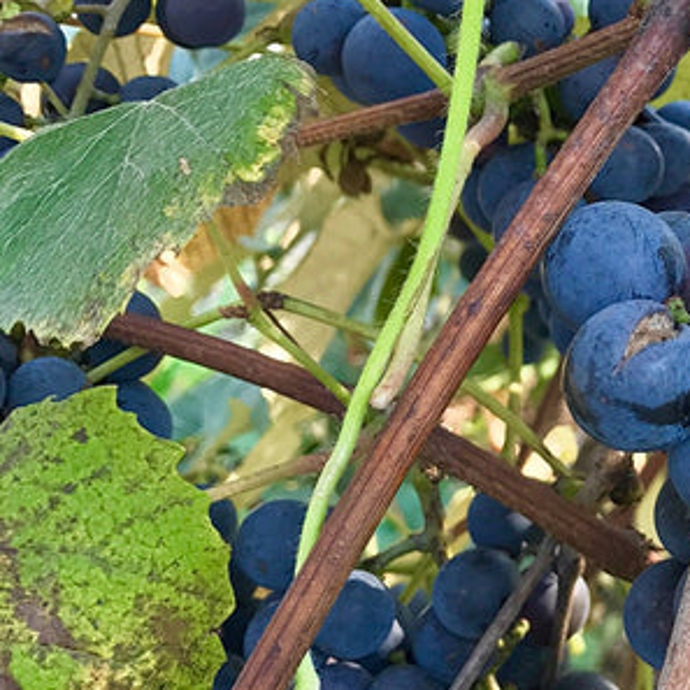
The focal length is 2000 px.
What is the distance between the camera and the blue grape located at x=637, y=377? Tell me briefly.
=> 23.6 centimeters from the camera.
Tell me the distance between the camera and the brown vine branch located at x=435, y=454. Tell me briefly.
=> Approximately 29.1 centimeters.
